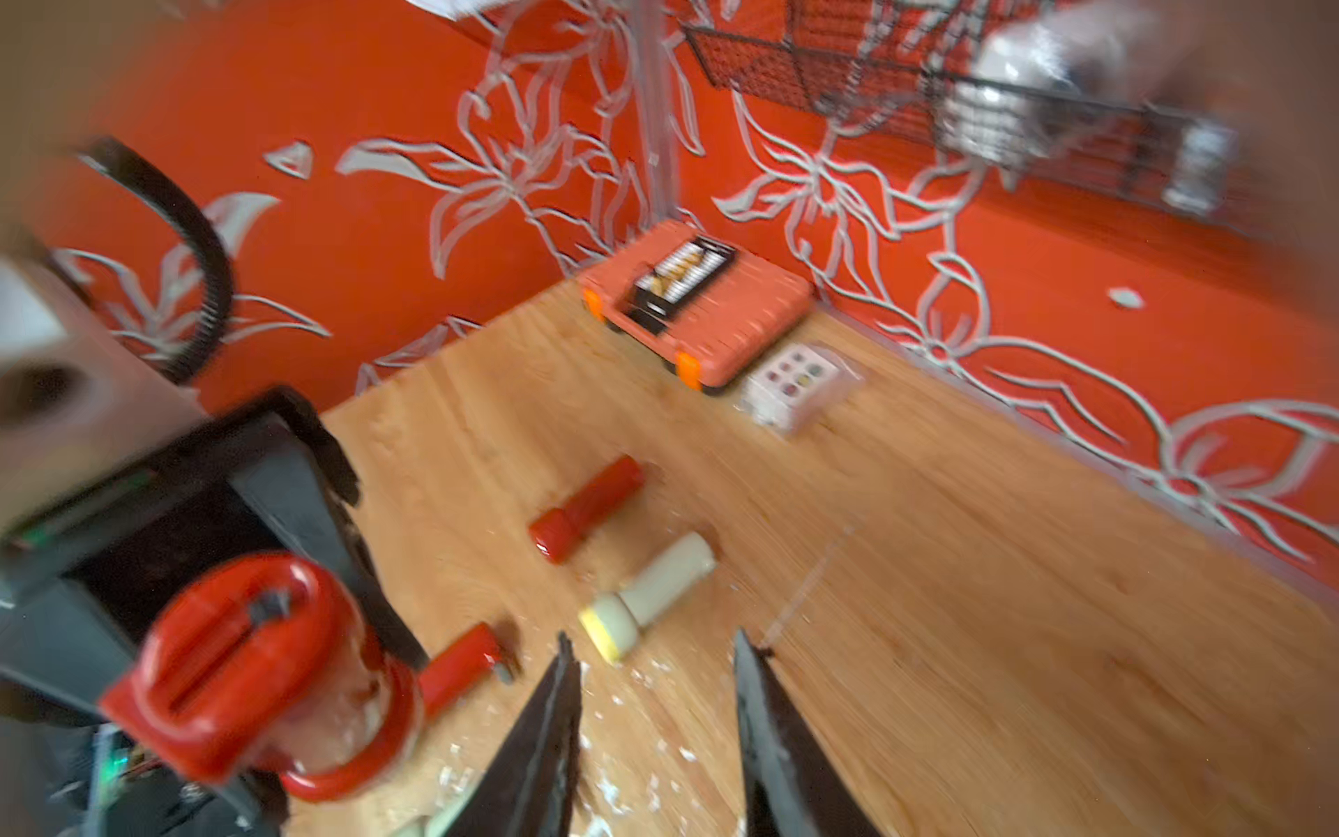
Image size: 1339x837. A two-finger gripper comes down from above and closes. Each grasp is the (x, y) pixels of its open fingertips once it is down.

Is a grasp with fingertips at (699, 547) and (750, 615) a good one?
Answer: No

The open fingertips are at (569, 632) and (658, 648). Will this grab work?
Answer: Yes

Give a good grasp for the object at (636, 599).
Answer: [[612, 582], [660, 651]]

